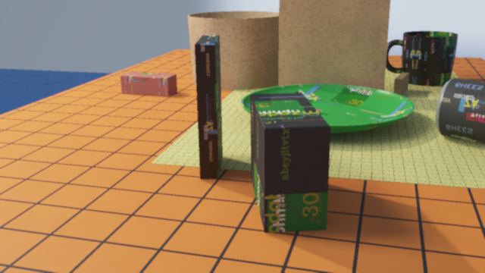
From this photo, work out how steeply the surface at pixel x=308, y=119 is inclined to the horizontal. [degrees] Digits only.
0

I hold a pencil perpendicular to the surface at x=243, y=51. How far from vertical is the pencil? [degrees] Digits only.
87

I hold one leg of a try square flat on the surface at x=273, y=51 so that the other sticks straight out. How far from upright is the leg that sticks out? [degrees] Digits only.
87

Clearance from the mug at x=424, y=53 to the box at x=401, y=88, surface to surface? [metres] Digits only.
0.04

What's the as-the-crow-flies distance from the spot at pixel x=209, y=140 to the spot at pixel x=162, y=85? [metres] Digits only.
0.35

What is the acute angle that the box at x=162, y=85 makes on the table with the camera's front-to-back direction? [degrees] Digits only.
72

